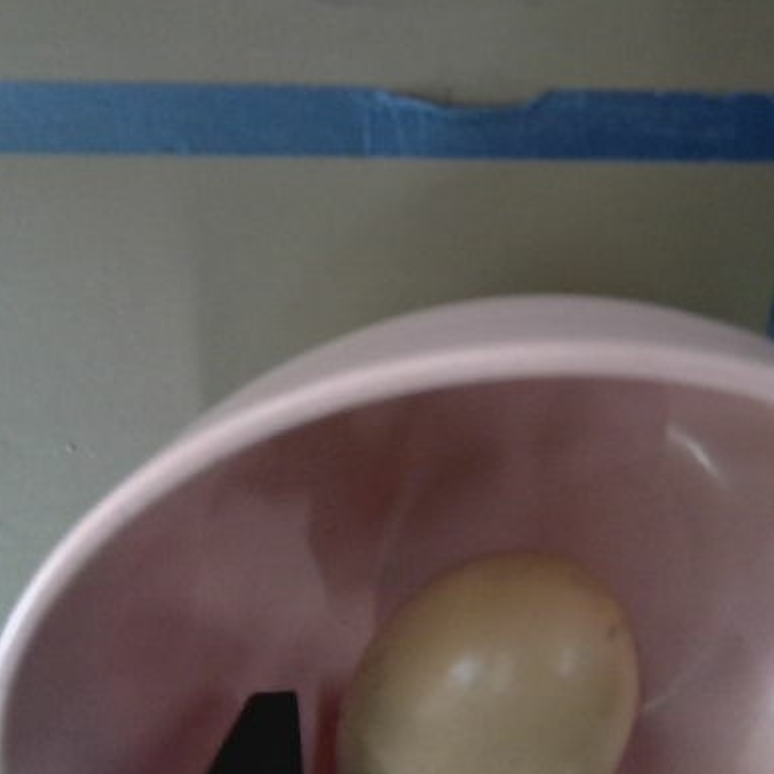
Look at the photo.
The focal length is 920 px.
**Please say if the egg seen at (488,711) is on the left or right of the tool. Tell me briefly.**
To reach the egg seen at (488,711), the hand has to go left.

